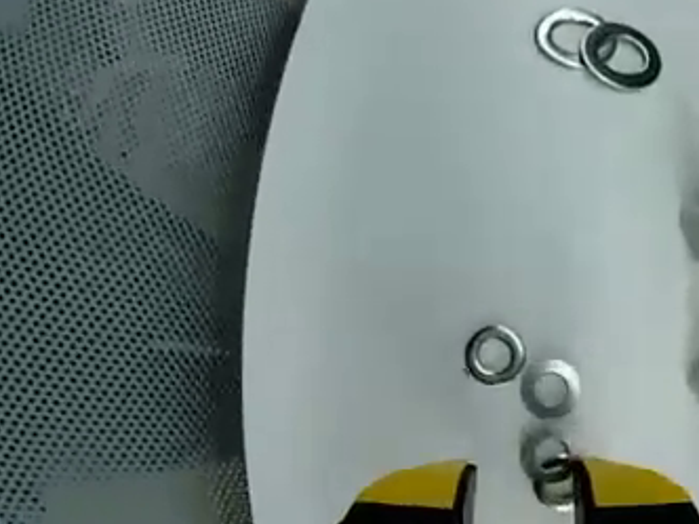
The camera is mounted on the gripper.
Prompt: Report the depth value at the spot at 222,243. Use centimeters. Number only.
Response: 21.6

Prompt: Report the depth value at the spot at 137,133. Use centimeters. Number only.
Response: 18.4

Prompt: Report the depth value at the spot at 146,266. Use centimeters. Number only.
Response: 18.6

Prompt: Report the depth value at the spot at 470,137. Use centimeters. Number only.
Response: 16.4

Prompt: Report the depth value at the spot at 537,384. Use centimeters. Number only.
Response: 13.2

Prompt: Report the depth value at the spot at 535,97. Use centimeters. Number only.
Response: 15.9

